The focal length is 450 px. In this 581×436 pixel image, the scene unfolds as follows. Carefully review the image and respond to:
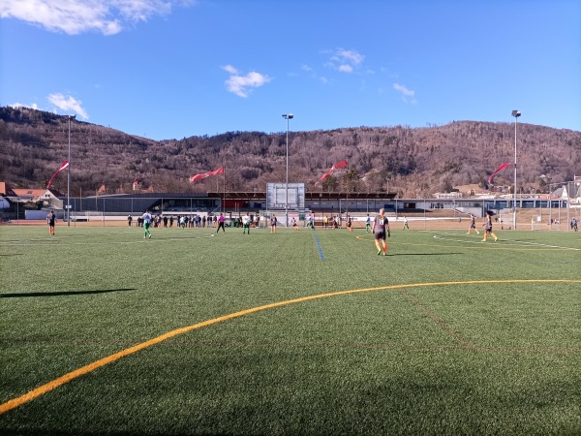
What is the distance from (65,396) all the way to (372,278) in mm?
7893

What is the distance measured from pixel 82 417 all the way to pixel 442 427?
2.67 m

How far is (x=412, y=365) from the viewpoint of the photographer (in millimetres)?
4512

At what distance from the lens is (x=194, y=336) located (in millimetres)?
5496

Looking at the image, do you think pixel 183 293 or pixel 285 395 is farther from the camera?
pixel 183 293

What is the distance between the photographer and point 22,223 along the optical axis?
199 ft

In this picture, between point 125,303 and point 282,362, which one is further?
point 125,303

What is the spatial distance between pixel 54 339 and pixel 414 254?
47.3 ft

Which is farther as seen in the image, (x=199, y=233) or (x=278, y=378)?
(x=199, y=233)

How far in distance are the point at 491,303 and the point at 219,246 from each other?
1497 centimetres

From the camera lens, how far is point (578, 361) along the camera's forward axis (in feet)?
15.3

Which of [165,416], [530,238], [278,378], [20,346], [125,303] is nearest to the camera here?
[165,416]

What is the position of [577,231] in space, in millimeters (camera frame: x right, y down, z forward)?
(28807, 1312, 45312)

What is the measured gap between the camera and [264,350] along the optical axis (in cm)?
495

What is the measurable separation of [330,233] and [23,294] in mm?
29900

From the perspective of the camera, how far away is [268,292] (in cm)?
863

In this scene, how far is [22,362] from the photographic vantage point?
448 centimetres

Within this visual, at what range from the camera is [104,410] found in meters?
3.51

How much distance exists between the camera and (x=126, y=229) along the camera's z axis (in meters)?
45.0

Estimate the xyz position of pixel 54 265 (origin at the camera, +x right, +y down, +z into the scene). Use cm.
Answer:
(-662, 135, 1269)

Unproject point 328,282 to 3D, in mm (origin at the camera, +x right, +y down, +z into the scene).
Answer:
(847, 1426, 10000)

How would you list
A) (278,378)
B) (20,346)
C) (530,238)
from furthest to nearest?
(530,238), (20,346), (278,378)

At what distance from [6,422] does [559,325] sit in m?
6.44
